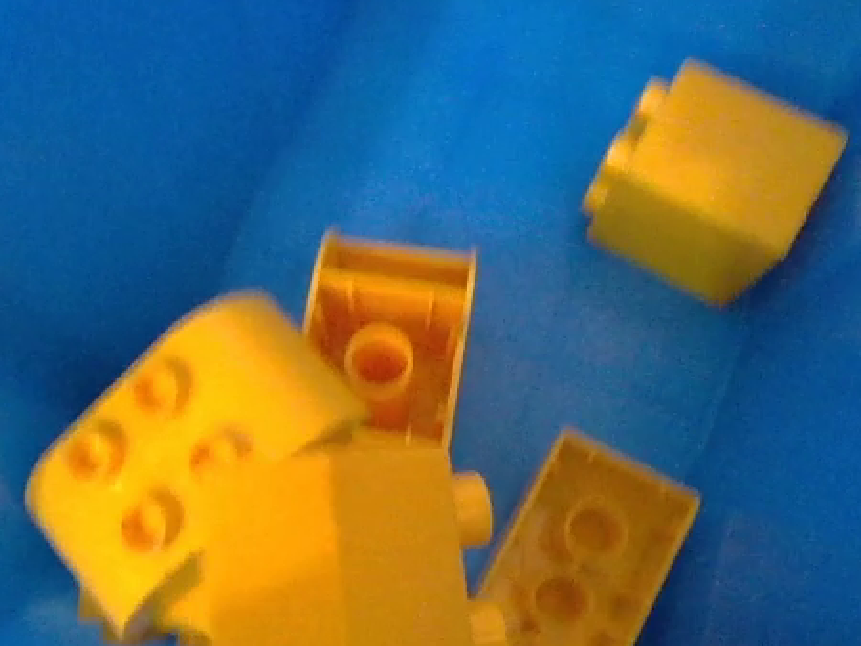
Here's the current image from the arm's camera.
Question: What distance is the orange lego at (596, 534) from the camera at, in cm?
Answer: roughly 15.9 centimeters

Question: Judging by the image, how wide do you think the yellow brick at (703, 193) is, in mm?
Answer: roughly 43 millimeters

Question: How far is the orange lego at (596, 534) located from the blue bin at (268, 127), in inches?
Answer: roughly 4.7 inches

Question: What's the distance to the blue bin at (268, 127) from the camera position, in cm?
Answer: roughly 17.9 centimeters

